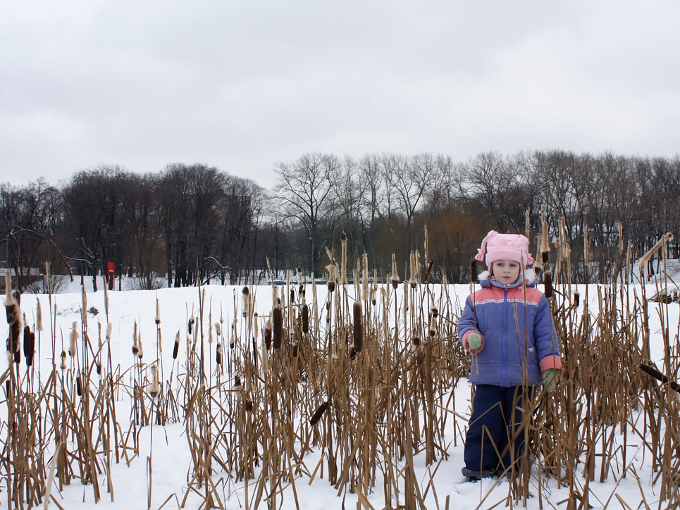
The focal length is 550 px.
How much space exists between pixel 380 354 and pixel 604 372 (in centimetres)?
114

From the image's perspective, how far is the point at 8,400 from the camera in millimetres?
2034

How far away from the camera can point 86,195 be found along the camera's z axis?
121 feet

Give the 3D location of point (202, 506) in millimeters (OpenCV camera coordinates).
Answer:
(-514, 939, 2070)

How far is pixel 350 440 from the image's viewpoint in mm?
2351

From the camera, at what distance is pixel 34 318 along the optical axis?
352 inches

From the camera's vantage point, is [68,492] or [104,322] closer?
[68,492]

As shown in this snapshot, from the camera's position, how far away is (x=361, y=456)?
2.28 meters

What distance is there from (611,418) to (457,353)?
210 centimetres

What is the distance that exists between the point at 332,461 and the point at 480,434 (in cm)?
66

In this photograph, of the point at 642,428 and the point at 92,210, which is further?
the point at 92,210

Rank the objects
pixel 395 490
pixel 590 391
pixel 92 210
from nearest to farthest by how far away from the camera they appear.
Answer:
pixel 395 490, pixel 590 391, pixel 92 210

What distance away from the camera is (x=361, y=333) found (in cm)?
182

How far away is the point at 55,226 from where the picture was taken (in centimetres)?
3416

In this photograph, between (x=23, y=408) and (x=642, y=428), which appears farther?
(x=642, y=428)

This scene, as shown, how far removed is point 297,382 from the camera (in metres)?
2.77

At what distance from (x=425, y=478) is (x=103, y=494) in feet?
4.57

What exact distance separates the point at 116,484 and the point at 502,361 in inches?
71.0

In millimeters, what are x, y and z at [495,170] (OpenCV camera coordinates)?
(10269, -5597, 36366)

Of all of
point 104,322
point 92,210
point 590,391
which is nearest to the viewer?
point 590,391

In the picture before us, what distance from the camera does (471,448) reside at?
2410 millimetres

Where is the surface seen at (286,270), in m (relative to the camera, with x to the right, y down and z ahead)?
(-0.33, 0.09, 3.39)

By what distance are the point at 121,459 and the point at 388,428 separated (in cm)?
153
